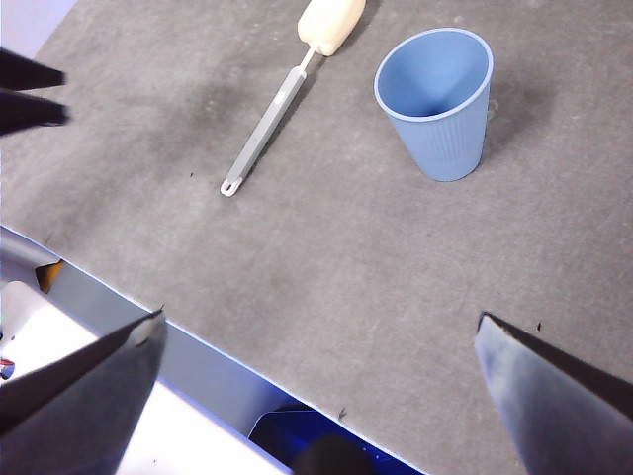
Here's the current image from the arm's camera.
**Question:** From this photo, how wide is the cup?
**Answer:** about 8.1 cm

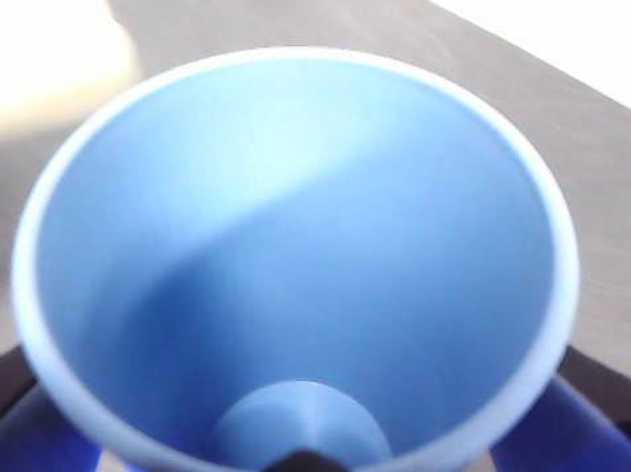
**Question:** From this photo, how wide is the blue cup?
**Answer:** about 7.2 cm

